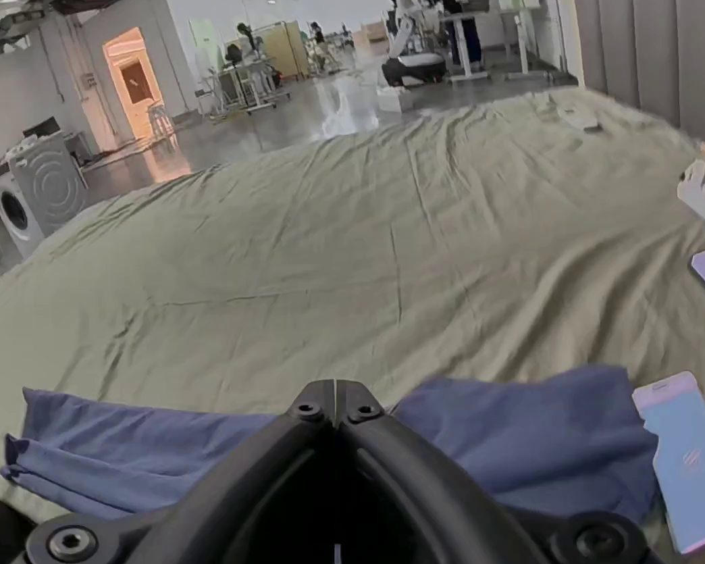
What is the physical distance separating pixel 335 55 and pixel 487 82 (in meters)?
4.217

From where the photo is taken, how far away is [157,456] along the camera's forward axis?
0.342m

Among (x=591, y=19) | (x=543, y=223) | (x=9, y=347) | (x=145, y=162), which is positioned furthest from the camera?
(x=145, y=162)

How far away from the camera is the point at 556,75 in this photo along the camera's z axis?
117.32 inches

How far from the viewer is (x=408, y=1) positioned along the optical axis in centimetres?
332.3

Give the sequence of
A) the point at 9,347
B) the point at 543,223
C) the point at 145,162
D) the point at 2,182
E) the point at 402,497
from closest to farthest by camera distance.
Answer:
the point at 402,497 → the point at 543,223 → the point at 9,347 → the point at 2,182 → the point at 145,162

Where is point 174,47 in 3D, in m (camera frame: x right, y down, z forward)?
(-3.360, -4.300, 5.723)

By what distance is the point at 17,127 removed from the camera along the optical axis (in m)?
4.900

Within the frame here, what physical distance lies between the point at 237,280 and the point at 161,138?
21.786 ft

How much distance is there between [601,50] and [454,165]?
2.042 feet

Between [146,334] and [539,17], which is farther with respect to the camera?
[539,17]

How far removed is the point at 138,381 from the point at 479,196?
0.583 metres

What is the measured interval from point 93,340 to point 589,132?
104.5 cm

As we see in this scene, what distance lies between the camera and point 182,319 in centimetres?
53.3

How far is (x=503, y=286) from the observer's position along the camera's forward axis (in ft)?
1.406

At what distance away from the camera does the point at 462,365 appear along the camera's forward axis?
36.1 cm

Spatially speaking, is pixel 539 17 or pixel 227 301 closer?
pixel 227 301

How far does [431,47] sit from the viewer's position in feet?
12.847

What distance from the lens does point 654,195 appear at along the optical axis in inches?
18.29

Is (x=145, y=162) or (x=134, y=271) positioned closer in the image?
(x=134, y=271)

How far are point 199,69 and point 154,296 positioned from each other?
729.9 cm

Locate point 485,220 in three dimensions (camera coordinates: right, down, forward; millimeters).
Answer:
(199, -88, 547)

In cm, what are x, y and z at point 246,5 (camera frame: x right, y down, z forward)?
(-209.1, -538.9, 598.0)
